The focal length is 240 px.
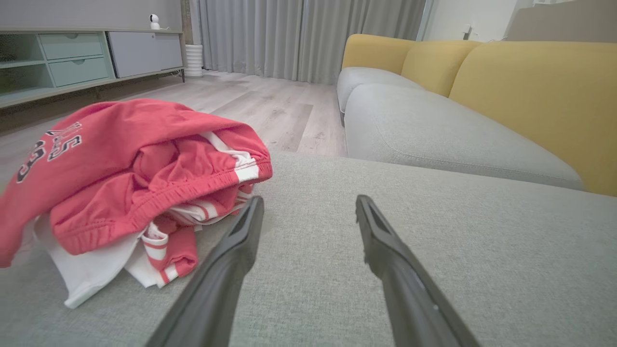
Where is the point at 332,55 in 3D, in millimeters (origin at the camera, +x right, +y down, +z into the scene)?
(332, -1843, 3323)

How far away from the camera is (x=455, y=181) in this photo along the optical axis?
365 millimetres

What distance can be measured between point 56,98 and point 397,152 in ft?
7.683

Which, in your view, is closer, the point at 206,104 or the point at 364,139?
the point at 364,139

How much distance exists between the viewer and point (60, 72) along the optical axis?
131.7 cm

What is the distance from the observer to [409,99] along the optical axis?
39.79 inches

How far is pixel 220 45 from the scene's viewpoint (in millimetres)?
3370

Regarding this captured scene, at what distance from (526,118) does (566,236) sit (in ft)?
2.737

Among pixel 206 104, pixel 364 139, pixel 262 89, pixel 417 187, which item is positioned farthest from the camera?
pixel 262 89

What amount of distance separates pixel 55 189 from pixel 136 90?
2.532 metres

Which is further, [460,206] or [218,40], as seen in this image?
[218,40]

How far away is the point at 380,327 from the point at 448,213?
176 millimetres

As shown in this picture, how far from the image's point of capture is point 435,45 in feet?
5.770

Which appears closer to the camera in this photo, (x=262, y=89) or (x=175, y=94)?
(x=175, y=94)

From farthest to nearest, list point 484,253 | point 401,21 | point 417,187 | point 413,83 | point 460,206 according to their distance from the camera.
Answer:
point 401,21, point 413,83, point 417,187, point 460,206, point 484,253

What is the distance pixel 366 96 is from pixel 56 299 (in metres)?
1.211

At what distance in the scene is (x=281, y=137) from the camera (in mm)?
1477

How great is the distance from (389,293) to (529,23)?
1.981 meters

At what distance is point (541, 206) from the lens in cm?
31.6

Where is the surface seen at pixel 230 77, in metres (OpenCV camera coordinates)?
(-1.052, -1.434, 3.133)

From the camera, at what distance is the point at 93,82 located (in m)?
1.543

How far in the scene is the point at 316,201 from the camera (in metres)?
0.276

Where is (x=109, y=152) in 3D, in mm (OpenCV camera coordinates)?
(-164, -27, 188)
